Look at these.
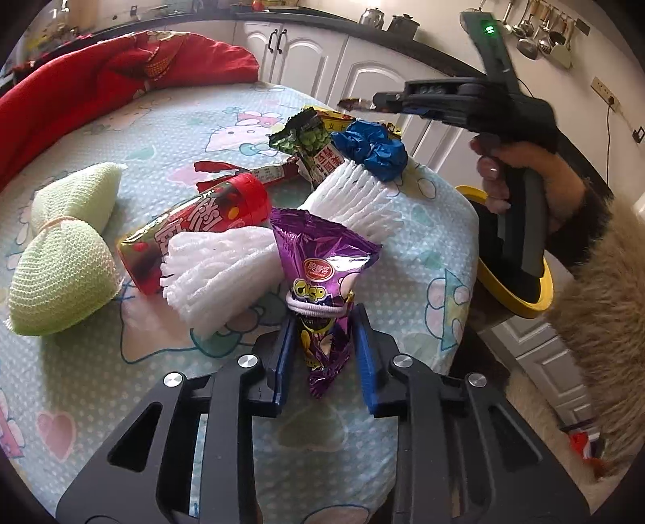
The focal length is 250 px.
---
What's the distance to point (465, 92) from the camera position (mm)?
117mm.
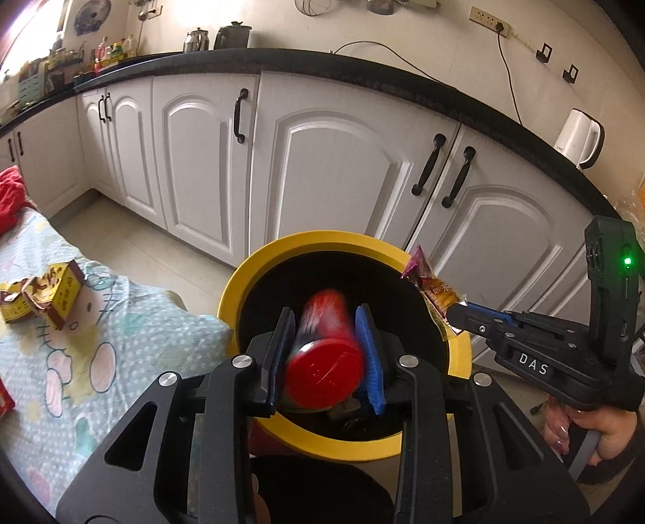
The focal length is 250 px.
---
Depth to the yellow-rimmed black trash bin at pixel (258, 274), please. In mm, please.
265mm.
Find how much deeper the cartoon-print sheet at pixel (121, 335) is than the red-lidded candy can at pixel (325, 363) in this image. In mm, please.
37mm.
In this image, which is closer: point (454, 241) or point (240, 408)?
Point (240, 408).
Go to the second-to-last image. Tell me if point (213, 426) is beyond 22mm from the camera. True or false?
True.
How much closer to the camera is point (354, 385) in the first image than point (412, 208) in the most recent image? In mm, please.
345mm.
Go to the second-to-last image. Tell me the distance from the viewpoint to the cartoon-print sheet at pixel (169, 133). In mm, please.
198mm.
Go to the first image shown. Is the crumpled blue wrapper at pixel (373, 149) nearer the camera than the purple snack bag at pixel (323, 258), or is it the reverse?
The purple snack bag.
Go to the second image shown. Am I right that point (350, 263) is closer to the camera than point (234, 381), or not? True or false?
False.
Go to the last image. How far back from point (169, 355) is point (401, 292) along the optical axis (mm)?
203mm.
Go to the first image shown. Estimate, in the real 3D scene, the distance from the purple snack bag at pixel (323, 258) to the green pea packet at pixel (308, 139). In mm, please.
115mm.
